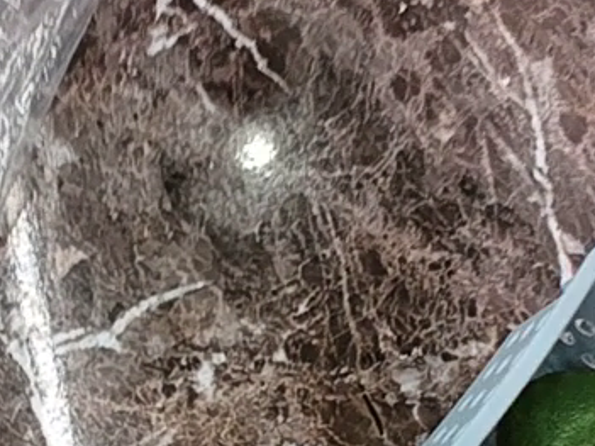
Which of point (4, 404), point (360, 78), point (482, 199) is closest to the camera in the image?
point (4, 404)

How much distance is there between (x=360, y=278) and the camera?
23.4 centimetres

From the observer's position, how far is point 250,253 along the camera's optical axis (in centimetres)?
23.7

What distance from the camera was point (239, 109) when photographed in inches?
10.28

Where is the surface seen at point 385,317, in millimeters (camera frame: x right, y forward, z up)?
(36, 229, -37)

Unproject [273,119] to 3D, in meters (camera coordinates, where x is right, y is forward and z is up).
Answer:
(-0.010, 0.259, 0.046)

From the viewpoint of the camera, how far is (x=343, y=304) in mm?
230

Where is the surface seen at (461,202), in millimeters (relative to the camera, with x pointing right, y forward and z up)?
(71, 246, 10)

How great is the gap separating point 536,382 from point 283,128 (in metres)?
0.149

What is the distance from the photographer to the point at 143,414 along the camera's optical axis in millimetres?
214

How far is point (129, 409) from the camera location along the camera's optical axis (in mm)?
215

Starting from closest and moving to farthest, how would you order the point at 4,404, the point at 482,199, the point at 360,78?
1. the point at 4,404
2. the point at 482,199
3. the point at 360,78

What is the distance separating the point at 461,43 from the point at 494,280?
0.390ft

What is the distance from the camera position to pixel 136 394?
0.712 ft

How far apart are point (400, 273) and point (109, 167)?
0.135 metres

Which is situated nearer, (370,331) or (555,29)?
(370,331)

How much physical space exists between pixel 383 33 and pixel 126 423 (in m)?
0.215

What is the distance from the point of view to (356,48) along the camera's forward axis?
273mm

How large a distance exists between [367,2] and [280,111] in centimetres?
8.0

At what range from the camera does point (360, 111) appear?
10.27 inches

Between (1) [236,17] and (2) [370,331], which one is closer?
(2) [370,331]

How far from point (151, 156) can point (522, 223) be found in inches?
6.54
